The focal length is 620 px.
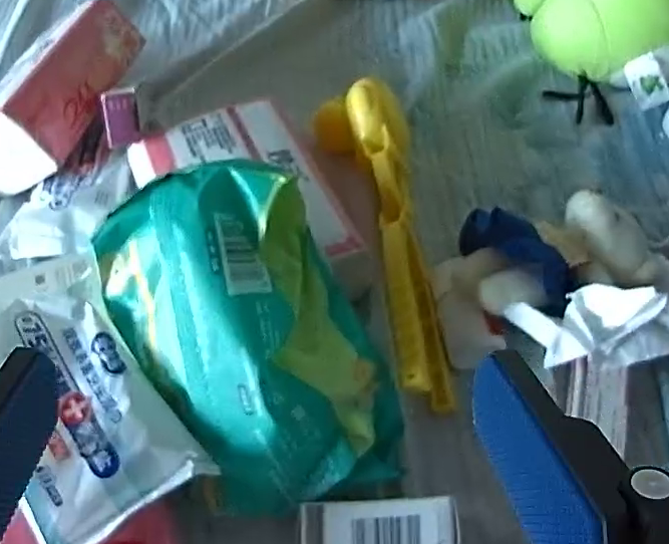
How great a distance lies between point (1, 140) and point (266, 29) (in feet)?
0.700

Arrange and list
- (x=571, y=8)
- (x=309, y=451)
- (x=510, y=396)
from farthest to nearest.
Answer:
1. (x=571, y=8)
2. (x=309, y=451)
3. (x=510, y=396)

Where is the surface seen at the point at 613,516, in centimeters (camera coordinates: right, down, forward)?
(3.7, 3.3, 7.2)

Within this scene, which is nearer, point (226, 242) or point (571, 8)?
point (226, 242)

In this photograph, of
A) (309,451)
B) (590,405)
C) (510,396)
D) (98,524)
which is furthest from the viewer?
(590,405)

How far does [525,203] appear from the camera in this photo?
347mm

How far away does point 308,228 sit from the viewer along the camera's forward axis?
252 mm

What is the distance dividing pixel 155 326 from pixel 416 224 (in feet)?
0.554

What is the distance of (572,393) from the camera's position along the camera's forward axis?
0.271 m

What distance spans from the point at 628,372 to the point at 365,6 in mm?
333

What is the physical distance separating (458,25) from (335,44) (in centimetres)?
9.6

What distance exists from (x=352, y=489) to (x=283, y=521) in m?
0.037

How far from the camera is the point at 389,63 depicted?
0.412 metres

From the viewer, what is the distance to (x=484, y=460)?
26.9cm

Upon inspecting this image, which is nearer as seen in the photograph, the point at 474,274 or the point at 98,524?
the point at 98,524

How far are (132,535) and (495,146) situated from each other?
297 millimetres

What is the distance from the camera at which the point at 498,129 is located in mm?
379

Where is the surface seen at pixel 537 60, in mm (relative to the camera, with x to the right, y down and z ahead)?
(148, -146, 408)

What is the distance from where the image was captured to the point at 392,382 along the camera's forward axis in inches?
9.98

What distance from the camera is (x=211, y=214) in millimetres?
225

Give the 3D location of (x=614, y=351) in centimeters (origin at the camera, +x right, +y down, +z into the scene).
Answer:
(13.1, 4.0, 26.7)

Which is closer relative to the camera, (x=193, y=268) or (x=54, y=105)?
(x=193, y=268)

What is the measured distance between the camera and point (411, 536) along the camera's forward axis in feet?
0.738
